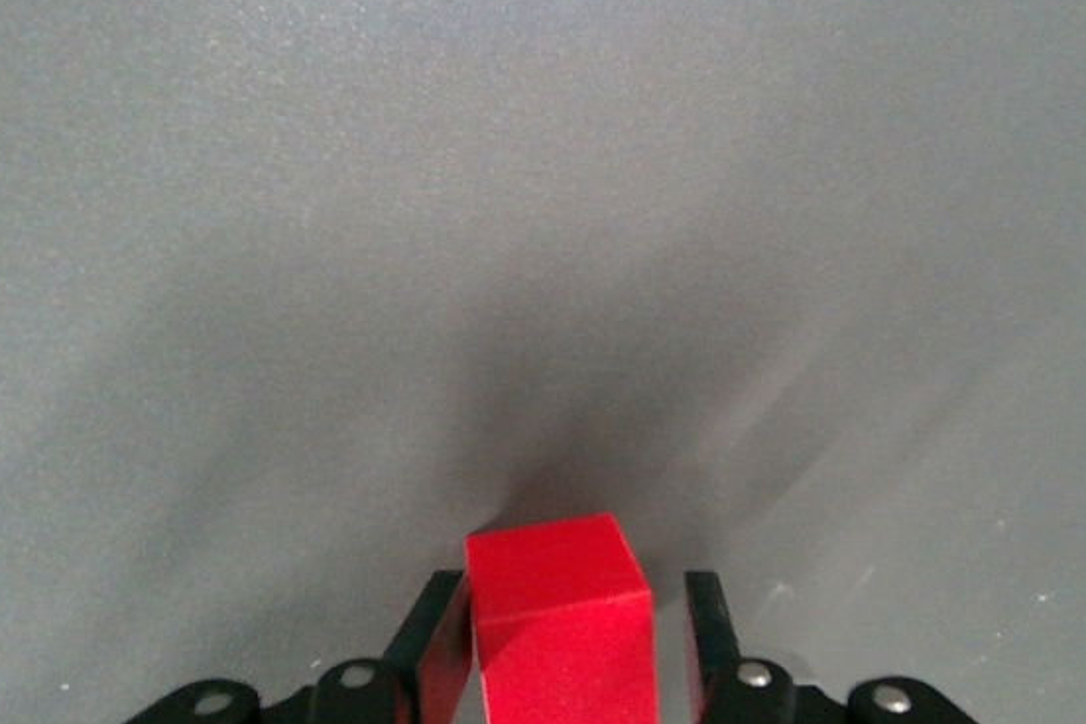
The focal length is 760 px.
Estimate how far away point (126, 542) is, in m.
0.15
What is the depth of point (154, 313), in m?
0.15
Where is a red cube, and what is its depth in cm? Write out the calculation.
Location: (561, 597)
Endpoints: (478, 652), (653, 626)
Apparent size = √((653 − 478)² + (652 − 626)²) = 177 px
Actual size ≈ 3.3 cm
Depth = focal length × actual size / apparent size = 760 × 3.3 / 177 = 14.2 cm
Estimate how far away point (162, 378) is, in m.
0.15
